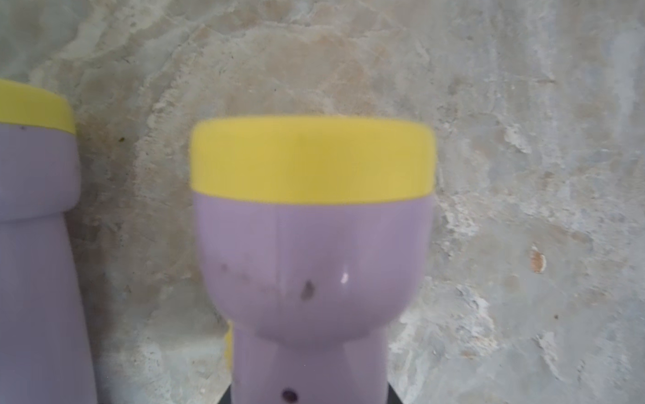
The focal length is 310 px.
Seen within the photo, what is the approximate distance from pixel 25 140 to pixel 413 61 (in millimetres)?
131

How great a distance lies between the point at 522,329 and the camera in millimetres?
140

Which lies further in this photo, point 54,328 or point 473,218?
point 473,218

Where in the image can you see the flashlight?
(311, 260)

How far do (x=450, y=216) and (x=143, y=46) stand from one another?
0.135 m

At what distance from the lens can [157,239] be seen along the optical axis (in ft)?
0.371

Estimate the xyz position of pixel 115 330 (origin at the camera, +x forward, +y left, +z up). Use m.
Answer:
(0.111, 0.079, -0.046)

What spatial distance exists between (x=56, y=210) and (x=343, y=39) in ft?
0.368

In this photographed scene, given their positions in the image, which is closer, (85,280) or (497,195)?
(85,280)

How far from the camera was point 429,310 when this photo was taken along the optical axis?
0.434 feet

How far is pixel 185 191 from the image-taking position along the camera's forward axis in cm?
11.4

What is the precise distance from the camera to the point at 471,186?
13.4 centimetres

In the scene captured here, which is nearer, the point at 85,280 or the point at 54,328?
the point at 54,328

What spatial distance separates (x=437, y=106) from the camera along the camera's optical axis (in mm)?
130

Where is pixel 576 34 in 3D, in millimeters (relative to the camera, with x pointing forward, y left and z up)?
(140, -110, 67)

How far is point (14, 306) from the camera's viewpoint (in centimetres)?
7.9

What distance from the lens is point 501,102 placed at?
0.444ft

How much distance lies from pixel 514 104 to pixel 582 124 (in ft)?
0.112
